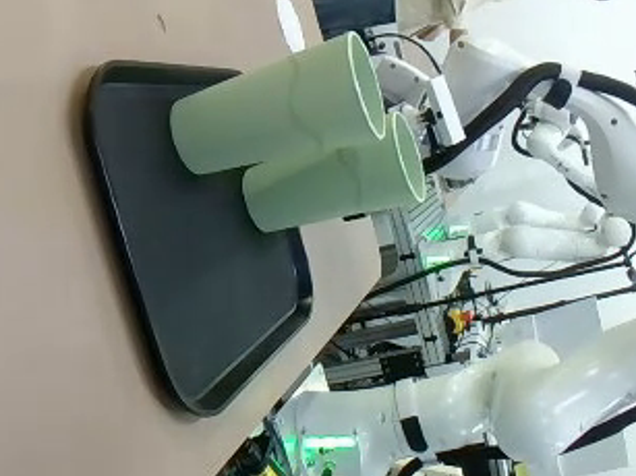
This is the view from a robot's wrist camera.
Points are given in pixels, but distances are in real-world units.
If I drew a straight line from the spot at x=226, y=417 to the spot at x=243, y=104, how long would it be? 0.241 m
If I drew a straight line from the spot at x=605, y=36 to the spot at x=373, y=96, how long would it be? 2.700 m
If I drew a straight line from the spot at x=25, y=437 to the spot at x=351, y=396, how long would it be? 0.711 m
Which one is farther, camera-wise: the spot at x=351, y=396 or the spot at x=605, y=36? The spot at x=605, y=36
Need the camera-distance difference: the spot at x=373, y=96 minus the spot at x=25, y=437. 0.248 m
So how far away from us is the spot at x=226, y=417 in this picture? 0.574 m
